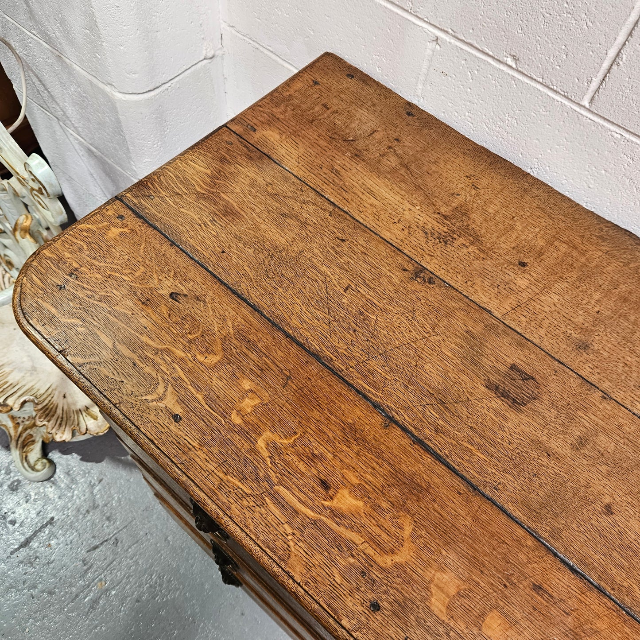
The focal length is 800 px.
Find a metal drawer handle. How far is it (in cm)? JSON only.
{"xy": [225, 566], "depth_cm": 78.2}
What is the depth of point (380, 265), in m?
0.62
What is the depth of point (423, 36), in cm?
68.2
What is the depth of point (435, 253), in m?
0.63
